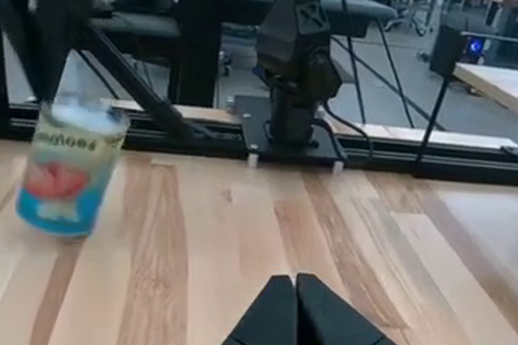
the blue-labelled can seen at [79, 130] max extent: 0.115 m
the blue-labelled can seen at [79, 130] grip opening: 0.067 m
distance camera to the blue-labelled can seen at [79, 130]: 0.388 m
